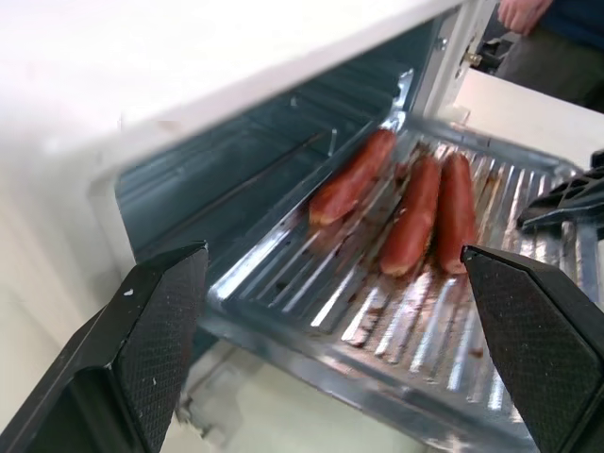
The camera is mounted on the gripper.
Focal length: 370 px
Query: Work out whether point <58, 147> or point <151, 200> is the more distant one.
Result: point <151, 200>
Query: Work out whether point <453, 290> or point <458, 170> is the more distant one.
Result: point <458, 170>
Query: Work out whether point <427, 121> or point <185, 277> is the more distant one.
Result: point <427, 121>
